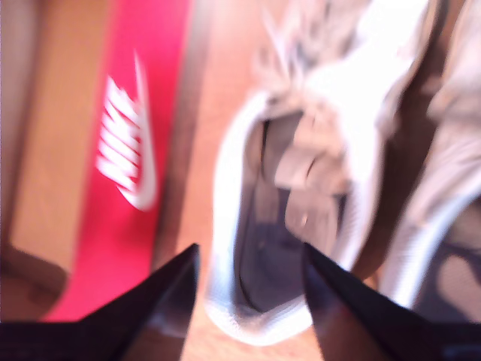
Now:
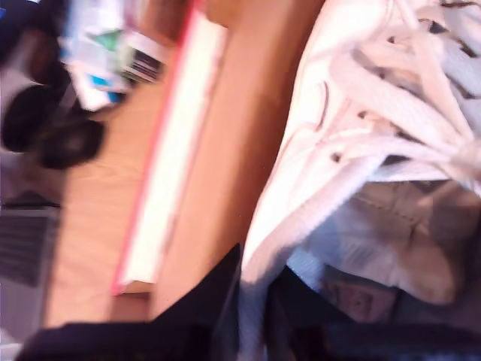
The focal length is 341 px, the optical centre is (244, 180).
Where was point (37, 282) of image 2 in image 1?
out of view
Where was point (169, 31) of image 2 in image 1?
out of view
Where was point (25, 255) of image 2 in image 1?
out of view
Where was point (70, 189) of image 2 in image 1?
out of view
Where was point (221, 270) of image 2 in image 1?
on the gripper
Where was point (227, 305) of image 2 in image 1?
on the gripper
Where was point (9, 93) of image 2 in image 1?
out of view
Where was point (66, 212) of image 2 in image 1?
out of view
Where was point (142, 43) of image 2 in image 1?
out of view
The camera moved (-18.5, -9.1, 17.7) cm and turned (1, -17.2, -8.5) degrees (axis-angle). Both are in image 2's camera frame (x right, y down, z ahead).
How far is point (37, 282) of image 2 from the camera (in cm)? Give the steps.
In image 1: out of view, so can't triangulate
Estimated depth: about 55.9 cm
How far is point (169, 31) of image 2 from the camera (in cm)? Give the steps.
In image 1: out of view, so can't triangulate
Estimated depth: about 44.5 cm
